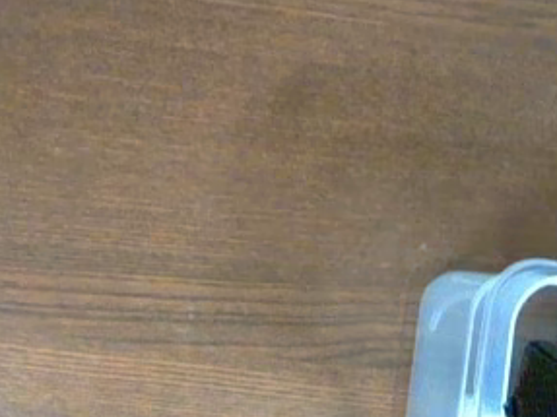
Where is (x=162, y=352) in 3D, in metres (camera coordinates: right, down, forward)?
(-0.056, 0.068, 0.301)

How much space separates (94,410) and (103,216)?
9.1 centimetres

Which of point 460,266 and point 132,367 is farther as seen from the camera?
point 460,266

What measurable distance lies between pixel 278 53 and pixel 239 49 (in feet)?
0.064

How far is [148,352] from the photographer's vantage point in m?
0.300

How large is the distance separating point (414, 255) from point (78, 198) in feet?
0.543

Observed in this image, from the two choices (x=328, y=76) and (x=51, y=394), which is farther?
(x=328, y=76)

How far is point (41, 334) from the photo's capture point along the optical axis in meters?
0.294

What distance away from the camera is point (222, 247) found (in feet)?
1.005

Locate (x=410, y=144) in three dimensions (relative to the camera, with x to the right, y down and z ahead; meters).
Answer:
(0.065, -0.032, 0.321)

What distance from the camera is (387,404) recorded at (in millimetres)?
313

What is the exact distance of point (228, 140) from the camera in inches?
12.17

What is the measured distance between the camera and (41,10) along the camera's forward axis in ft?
0.985

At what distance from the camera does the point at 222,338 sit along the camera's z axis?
0.999 ft

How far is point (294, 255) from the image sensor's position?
0.311 m

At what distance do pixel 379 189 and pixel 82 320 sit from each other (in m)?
0.157

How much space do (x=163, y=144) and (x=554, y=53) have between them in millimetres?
205

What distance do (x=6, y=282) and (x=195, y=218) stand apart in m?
0.095

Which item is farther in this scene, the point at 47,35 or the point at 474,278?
the point at 474,278

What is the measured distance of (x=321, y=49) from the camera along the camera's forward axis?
317 millimetres

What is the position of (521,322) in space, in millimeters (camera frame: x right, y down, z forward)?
(116, 55, 323)
